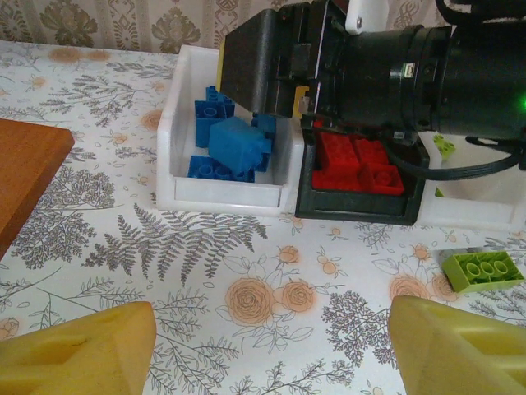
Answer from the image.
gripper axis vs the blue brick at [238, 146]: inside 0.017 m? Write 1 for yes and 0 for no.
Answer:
0
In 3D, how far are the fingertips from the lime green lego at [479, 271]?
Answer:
0.282 m
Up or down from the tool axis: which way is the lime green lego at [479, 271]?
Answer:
down
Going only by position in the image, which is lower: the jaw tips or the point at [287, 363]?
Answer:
the point at [287, 363]
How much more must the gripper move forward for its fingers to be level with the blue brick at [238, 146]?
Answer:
0.220 m
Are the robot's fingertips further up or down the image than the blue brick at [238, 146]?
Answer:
down
